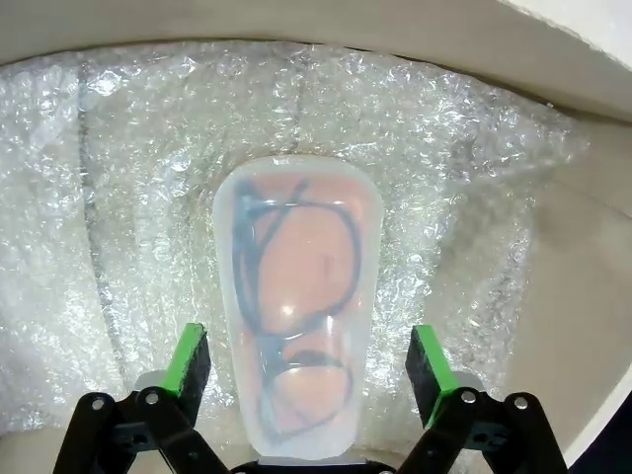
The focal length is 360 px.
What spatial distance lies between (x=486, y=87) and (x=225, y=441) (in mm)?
249

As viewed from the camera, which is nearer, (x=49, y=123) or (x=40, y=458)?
(x=49, y=123)

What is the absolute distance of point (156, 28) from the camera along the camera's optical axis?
87mm

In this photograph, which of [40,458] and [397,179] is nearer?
[397,179]

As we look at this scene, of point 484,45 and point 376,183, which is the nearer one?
point 484,45

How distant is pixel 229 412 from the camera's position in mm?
197

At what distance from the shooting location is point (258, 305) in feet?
0.465

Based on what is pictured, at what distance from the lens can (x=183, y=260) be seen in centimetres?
15.4

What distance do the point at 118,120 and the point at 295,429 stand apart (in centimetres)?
17.5

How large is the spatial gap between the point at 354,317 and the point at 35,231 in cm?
16.0

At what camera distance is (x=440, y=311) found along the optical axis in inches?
6.81

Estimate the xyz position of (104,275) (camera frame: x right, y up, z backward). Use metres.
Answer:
(-0.103, -0.015, -0.152)

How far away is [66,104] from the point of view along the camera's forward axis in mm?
115

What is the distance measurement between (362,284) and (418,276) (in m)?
0.034

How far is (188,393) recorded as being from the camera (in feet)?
0.336

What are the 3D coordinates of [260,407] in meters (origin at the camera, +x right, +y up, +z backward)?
(-0.029, -0.083, -0.168)

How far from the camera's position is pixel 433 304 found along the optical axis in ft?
0.566
